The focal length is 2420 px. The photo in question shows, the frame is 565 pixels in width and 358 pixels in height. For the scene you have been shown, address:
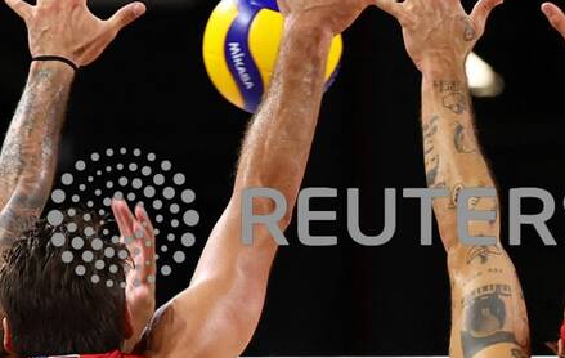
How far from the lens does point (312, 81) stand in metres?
7.36

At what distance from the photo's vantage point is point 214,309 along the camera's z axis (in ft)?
21.5

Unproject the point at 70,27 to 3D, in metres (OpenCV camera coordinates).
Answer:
(-0.71, -0.50, 8.07)

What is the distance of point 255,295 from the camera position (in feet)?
22.1

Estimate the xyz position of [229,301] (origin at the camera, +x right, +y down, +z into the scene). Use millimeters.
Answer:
(-144, 336, 6628)

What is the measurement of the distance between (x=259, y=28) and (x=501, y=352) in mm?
3174

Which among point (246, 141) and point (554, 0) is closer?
point (246, 141)

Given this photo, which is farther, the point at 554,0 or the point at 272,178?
the point at 554,0

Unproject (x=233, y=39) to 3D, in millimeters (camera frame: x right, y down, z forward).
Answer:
(-182, -521, 9053)

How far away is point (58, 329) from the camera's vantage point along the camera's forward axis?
6.46 meters

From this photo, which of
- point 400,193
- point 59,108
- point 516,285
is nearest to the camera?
point 516,285

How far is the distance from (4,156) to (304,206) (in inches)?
463

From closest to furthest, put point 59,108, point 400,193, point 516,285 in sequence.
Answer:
point 516,285 → point 59,108 → point 400,193

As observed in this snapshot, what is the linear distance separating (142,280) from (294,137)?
612 mm

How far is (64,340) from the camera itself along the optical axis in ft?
21.2

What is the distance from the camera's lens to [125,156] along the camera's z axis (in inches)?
843

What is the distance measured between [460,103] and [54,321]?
144 cm

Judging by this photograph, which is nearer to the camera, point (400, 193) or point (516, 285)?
point (516, 285)

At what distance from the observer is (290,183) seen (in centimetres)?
701

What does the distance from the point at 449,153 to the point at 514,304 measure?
2.30 ft

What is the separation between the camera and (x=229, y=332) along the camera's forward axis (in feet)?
21.4

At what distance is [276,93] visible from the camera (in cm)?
732

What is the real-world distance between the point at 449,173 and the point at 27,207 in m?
1.44
